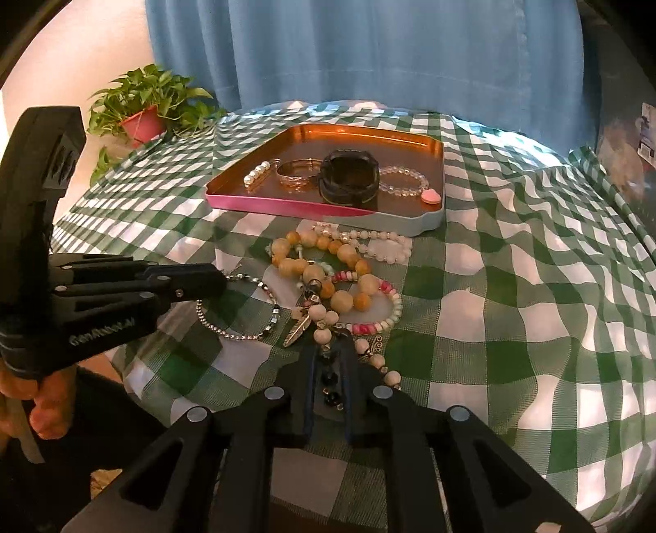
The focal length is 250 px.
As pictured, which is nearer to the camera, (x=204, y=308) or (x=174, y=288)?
(x=174, y=288)

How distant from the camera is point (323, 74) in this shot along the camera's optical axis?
1.528 ft

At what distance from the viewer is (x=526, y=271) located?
0.147 meters

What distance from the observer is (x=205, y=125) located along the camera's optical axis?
0.570 metres

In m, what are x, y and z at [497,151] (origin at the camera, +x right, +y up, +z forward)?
(0.317, 0.237, 0.345)

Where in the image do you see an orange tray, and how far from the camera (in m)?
(279, 203), 0.212 m

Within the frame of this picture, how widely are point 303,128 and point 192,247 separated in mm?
311

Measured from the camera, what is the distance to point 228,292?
0.541ft

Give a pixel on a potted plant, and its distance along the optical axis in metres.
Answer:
(142, 106), 0.442 metres

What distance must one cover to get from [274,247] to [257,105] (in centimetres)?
64.3

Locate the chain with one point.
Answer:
(238, 336)

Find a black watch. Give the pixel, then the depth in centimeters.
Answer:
(349, 176), 22.6 centimeters

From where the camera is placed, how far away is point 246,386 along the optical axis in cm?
11.8

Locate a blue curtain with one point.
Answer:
(369, 49)

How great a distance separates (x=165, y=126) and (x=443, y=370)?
87.5cm

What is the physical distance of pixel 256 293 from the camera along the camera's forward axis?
6.38 inches

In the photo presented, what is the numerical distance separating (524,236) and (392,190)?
0.136 m

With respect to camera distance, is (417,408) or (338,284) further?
(338,284)

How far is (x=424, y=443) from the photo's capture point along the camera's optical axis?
4.9cm

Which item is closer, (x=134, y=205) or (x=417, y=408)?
(x=417, y=408)

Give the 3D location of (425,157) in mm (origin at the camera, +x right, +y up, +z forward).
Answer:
(139, 170, 307)

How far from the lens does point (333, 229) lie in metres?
0.194
